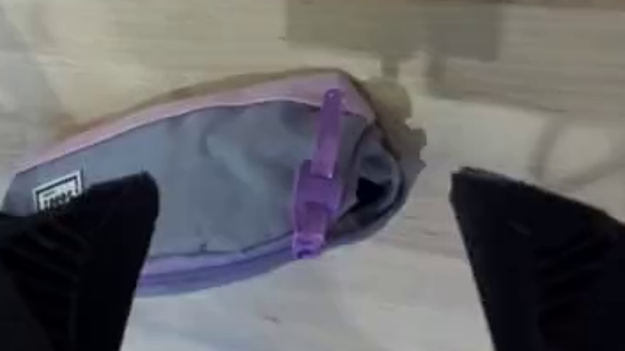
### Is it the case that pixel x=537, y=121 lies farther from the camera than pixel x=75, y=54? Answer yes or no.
No.

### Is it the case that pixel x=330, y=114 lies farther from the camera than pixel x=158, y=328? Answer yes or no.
No.

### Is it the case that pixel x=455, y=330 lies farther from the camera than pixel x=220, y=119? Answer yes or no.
Yes.

